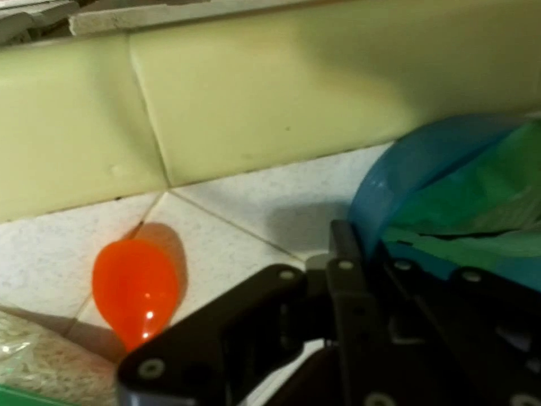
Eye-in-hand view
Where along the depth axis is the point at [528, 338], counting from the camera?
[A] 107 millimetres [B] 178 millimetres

[A] 107 millimetres

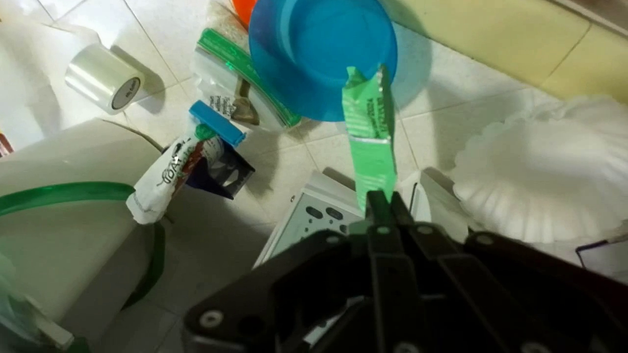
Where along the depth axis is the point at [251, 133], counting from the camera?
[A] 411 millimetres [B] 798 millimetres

[A] 411 millimetres

